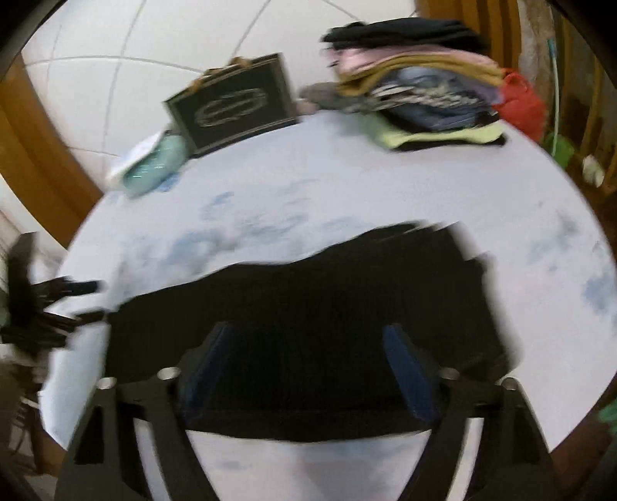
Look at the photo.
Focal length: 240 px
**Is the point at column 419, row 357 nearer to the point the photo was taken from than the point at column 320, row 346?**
yes

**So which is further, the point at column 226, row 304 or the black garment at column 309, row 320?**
the point at column 226, row 304

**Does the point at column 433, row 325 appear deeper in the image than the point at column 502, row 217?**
no

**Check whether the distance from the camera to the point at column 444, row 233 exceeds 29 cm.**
no

